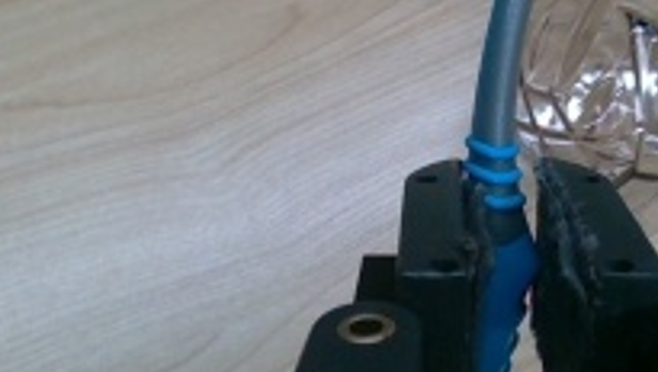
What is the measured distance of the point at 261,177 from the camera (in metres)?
0.222

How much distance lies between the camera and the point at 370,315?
7.4 centimetres

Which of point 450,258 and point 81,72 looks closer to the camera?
point 450,258

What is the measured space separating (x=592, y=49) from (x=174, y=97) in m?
0.135

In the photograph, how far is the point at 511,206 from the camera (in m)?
0.089

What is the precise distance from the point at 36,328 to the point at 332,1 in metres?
0.139

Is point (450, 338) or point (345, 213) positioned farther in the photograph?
point (345, 213)

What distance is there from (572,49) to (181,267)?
0.126 m

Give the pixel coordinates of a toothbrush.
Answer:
(502, 65)

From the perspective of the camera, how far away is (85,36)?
244 millimetres

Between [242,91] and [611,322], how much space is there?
0.178 m

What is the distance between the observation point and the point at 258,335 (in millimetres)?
203

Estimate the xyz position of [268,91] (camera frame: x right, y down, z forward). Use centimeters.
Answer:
(-1.9, -3.1, 23.4)

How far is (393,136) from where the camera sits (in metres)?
0.227

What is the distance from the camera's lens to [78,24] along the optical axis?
0.246m

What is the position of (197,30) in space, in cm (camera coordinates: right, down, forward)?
(-4.3, -5.3, 24.4)

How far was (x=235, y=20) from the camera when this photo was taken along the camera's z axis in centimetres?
24.5

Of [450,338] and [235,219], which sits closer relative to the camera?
[450,338]
